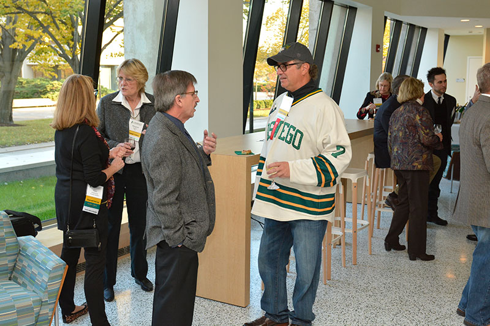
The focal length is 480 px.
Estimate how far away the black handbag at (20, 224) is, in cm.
311.5
